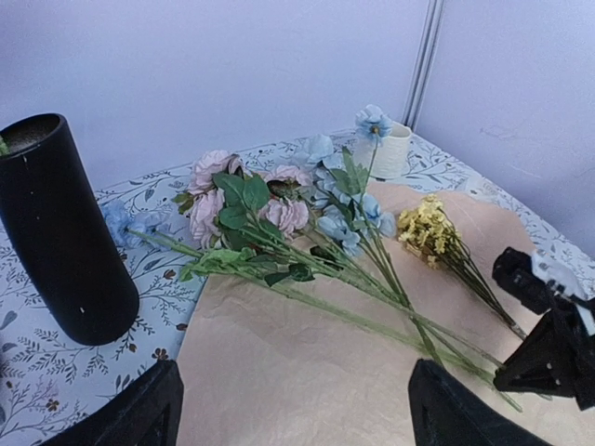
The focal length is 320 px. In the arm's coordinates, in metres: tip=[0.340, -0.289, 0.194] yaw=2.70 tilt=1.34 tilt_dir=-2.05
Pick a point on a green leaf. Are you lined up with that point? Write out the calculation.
Green leaf: pixel (232, 217)
Where the gripper would land, going straight down: below the image
Error right in the image ≈ -0.051 m
Error up in the image ≈ 0.206 m
Image right, in the arm's axes = (cos(yaw), sin(yaw)) = (cos(2.70), sin(2.70)) = (-0.904, 0.427)
Image up, in the arm's axes = (-sin(yaw), cos(yaw)) = (-0.427, -0.904)
Move = error right × image right + error up × image up = -0.051 × (-0.904, 0.427) + 0.206 × (-0.427, -0.904) = (-0.042, -0.208) m
Target = tip + move = (0.340, -0.289) + (-0.042, -0.208) = (0.298, -0.497) m
Distance to move = √((-0.042)² + (-0.208)²) = 0.212 m
Lined up (within 0.02 m)? 0.212 ≥ 0.02, so no
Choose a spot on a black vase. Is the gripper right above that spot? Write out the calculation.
Black vase: pixel (50, 214)
Where the gripper would land, going straight down: below the image
Error right in the image ≈ -0.166 m
Error up in the image ≈ 0.097 m
Image right, in the arm's axes = (cos(yaw), sin(yaw)) = (cos(2.70), sin(2.70)) = (-0.904, 0.427)
Image up, in the arm's axes = (-sin(yaw), cos(yaw)) = (-0.427, -0.904)
Move = error right × image right + error up × image up = -0.166 × (-0.904, 0.427) + 0.097 × (-0.427, -0.904) = (0.109, -0.159) m
Target = tip + move = (0.340, -0.289) + (0.109, -0.159) = (0.449, -0.448) m
Distance to move = √(0.109² + (-0.159)²) = 0.193 m
Lined up (within 0.02 m)? 0.193 ≥ 0.02, so no
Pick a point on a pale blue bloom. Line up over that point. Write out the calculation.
Pale blue bloom: pixel (373, 124)
Where the gripper would land, going straight down: below the image
Error right in the image ≈ 0.124 m
Error up in the image ≈ 0.395 m
Image right, in the arm's axes = (cos(yaw), sin(yaw)) = (cos(2.70), sin(2.70)) = (-0.904, 0.427)
Image up, in the arm's axes = (-sin(yaw), cos(yaw)) = (-0.427, -0.904)
Move = error right × image right + error up × image up = 0.124 × (-0.904, 0.427) + 0.395 × (-0.427, -0.904) = (-0.281, -0.304) m
Target = tip + move = (0.340, -0.289) + (-0.281, -0.304) = (0.059, -0.593) m
Distance to move = √((-0.281)² + (-0.304)²) = 0.414 m
Already lined up (within 0.02 m)? 0.414 ≥ 0.02, so no
